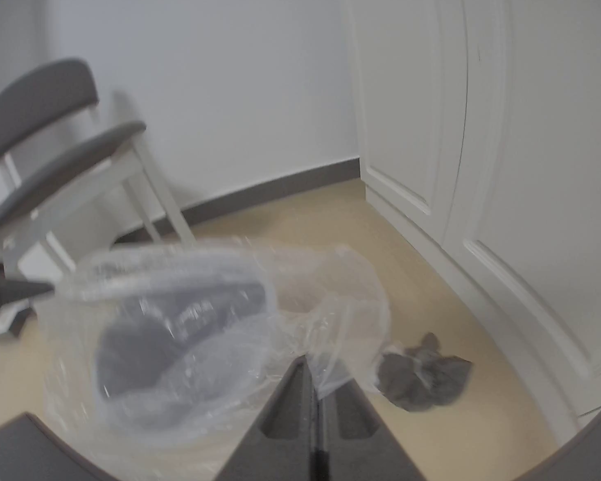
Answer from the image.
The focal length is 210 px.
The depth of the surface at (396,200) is 51.6 centimetres.
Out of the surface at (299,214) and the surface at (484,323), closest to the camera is the surface at (484,323).
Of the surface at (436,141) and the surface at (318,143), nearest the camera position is the surface at (436,141).
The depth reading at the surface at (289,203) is 85.2 centimetres.
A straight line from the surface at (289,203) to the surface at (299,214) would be 11.3 centimetres long.
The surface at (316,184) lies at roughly 89.2 centimetres from the camera.
